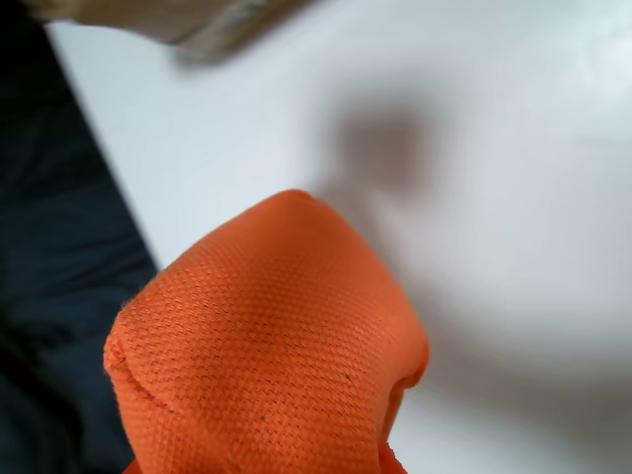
How far away does the spot at pixel (562, 331) sit from the point where this was shot? Reply in plain English.
Answer: The camera is separated from the spot at pixel (562, 331) by 12.3 cm.
Where along the depth axis is the spot at pixel (118, 220), counting from the camera? Reply in plain English.
Answer: The distance from the camera to the spot at pixel (118, 220) is 24.9 cm.
Estimate, in the real 3D scene, the distance from the spot at pixel (558, 43) to the spot at pixel (115, 68). Reply in plain English.
Answer: The direct distance between the spot at pixel (558, 43) and the spot at pixel (115, 68) works out to 19.4 cm.
Which object lies further away from the lens, the spot at pixel (586, 147) or the spot at pixel (115, 68)? Reply in plain English.
Answer: Of the spot at pixel (586, 147) and the spot at pixel (115, 68), the one with the larger depth is the spot at pixel (115, 68).
The spot at pixel (301, 157) vs the spot at pixel (558, 43): how much deeper into the scene is the first? Reply in plain English.
Answer: Relative to the camera, the spot at pixel (301, 157) is deeper than the spot at pixel (558, 43) by 5.3 cm.
Please tell me the depth of the spot at pixel (294, 174) as seen from the camera. Reply in plain English.
Answer: The camera sees the spot at pixel (294, 174) at a depth of 15.1 cm.
